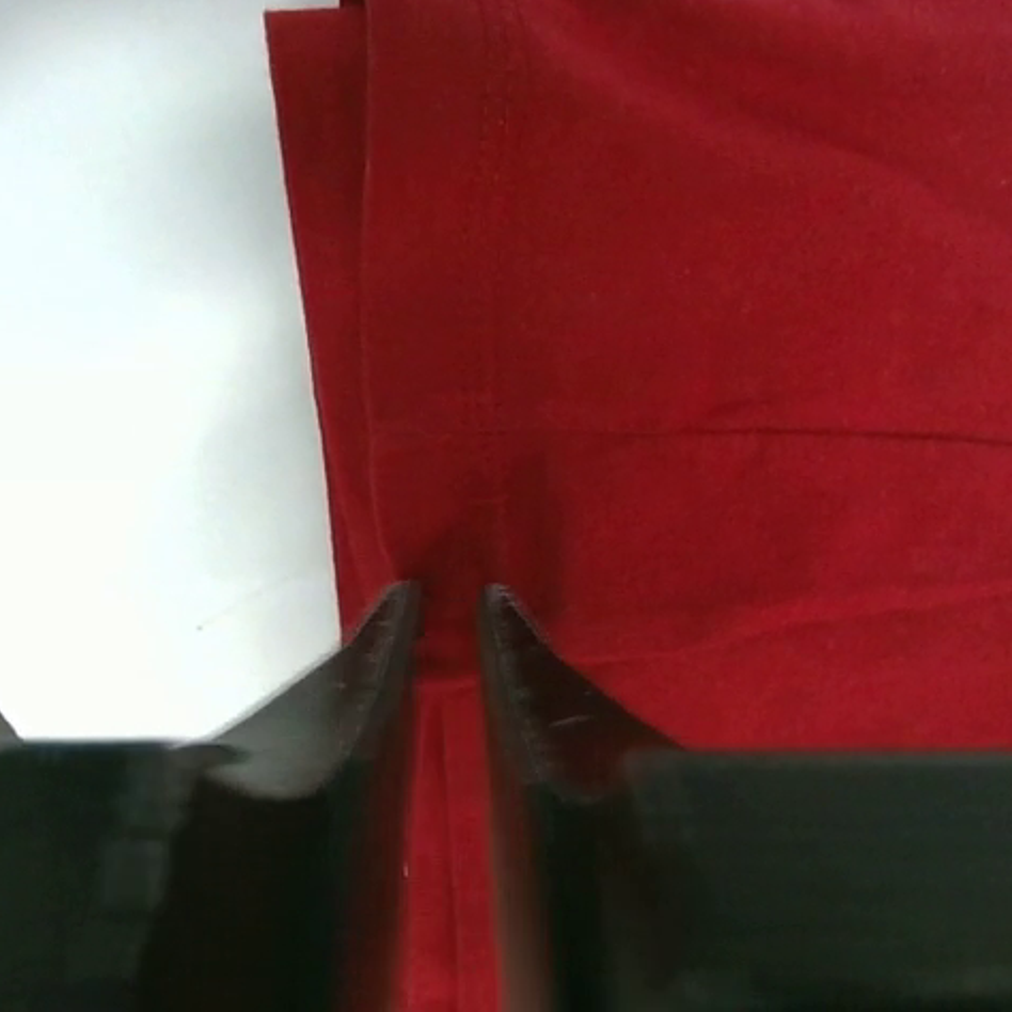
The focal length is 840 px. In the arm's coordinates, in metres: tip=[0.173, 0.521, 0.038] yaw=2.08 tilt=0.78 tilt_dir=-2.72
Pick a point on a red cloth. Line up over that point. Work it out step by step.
Red cloth: at (714, 295)
Going straight down, the gripper lands at: (440, 584)
Gap right in the picture ≈ 0.053 m
Gap up in the picture ≈ 0.055 m
Picture right, in the arm's axes = (cos(yaw), sin(yaw)) = (cos(2.08), sin(2.08)) = (-0.487, 0.873)
Picture up, in the arm's axes = (-sin(yaw), cos(yaw)) = (-0.873, -0.487)
Move = gap right · picture right + gap up · picture up = 0.053 · (-0.487, 0.873) + 0.055 · (-0.873, -0.487) = (-0.074, 0.019) m
Goal = tip + move = (0.173, 0.521) + (-0.074, 0.019) = (0.099, 0.540) m
Distance to move = √((-0.074)² + 0.019²) = 0.076 m
Lined up before the move (within 0.02 m)? 0.076 ≥ 0.02, so no
